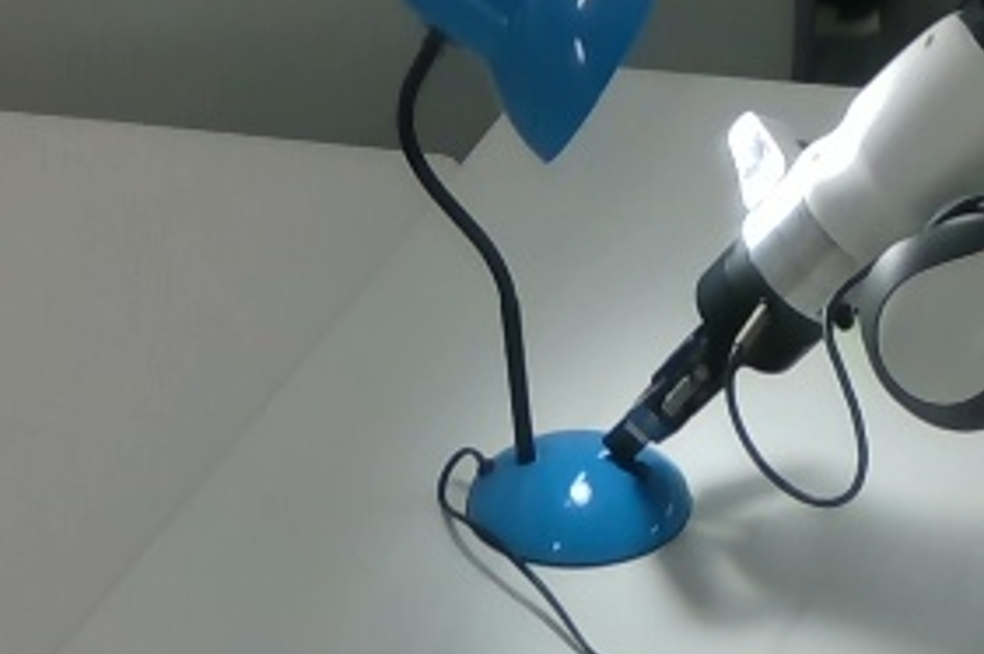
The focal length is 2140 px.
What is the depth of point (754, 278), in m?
1.170
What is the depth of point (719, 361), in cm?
119.7
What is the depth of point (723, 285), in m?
1.181
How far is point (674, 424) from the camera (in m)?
1.206
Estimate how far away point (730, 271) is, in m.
1.178
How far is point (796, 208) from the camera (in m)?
1.127
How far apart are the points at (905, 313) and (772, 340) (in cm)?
16.6
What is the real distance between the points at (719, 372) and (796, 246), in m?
0.097
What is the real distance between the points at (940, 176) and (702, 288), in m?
0.167
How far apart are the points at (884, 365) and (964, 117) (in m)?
0.131
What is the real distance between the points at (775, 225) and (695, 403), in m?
0.138
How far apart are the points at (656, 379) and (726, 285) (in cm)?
8.8
